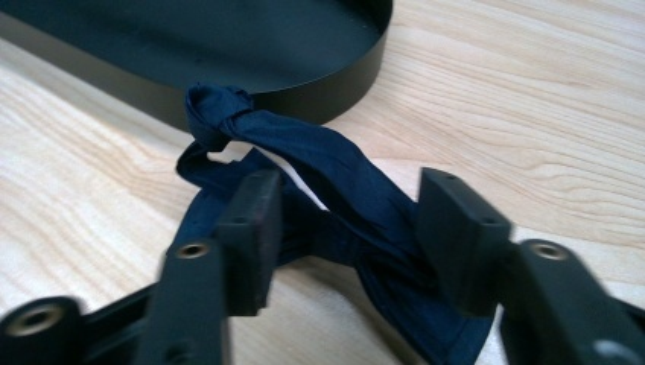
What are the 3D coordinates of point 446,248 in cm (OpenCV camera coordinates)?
(3.1, 1.6, 8.1)

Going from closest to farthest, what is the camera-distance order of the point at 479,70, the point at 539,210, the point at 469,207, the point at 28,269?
the point at 469,207 → the point at 28,269 → the point at 539,210 → the point at 479,70

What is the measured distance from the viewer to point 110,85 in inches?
6.34

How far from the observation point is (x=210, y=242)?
0.068 metres

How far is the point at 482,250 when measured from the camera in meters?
0.070

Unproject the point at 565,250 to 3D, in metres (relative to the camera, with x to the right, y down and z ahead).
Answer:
(0.048, 0.013, 0.065)

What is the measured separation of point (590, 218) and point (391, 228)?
10.5 centimetres

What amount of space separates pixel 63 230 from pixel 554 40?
0.942 ft

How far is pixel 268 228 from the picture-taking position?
7.8 centimetres

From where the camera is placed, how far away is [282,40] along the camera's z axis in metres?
0.199

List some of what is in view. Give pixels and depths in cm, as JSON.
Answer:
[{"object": "dark blue knotted cloth", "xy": [327, 183], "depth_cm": 9.5}]

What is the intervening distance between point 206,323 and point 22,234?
0.424 feet

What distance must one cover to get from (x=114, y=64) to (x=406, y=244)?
14.0 cm

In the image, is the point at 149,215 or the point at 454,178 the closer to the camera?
the point at 454,178

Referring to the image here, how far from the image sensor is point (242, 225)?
6.8cm

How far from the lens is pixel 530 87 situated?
18.5 centimetres

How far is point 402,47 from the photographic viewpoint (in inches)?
7.93

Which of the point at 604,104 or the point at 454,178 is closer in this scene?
the point at 454,178
